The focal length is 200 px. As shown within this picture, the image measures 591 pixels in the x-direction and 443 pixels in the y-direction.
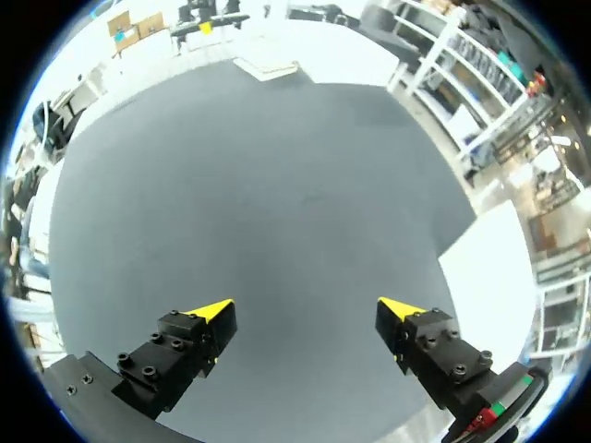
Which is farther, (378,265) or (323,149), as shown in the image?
(323,149)

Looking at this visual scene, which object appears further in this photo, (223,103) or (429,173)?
(429,173)

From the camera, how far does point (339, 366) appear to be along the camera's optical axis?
265 mm

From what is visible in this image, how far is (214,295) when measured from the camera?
10.51 inches

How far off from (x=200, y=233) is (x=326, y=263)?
214 millimetres

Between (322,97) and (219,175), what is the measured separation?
0.364 meters

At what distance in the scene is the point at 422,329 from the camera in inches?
2.53

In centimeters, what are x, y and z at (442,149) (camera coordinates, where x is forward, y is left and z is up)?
(167.4, -155.3, 91.3)

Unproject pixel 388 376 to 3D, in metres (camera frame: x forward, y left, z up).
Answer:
(0.269, -0.157, -0.276)

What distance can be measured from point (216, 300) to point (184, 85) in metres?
0.627

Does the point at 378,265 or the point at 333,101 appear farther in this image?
the point at 333,101

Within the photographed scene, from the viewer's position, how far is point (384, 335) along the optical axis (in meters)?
0.094

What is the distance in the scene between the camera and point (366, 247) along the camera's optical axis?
33.9cm

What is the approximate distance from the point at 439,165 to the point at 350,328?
1.714 feet

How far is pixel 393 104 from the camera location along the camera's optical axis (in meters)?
0.528

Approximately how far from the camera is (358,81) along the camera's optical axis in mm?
519

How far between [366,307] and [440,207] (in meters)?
0.329

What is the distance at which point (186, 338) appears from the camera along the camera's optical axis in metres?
0.062

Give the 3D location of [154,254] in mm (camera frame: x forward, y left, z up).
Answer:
(263, 257, -42)

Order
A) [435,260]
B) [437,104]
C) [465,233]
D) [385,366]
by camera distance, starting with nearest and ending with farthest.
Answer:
1. [385,366]
2. [435,260]
3. [465,233]
4. [437,104]

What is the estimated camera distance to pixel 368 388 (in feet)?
0.842

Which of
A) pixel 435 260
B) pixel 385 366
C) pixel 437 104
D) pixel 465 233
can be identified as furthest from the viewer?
pixel 437 104

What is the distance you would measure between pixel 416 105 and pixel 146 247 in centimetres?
289.3
